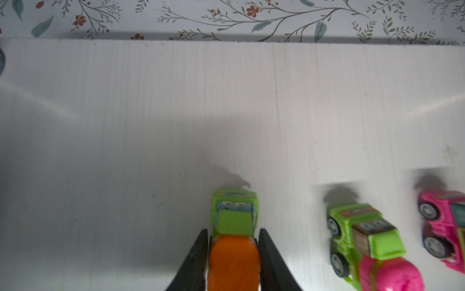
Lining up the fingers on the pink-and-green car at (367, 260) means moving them 76 mm right and 7 mm down.
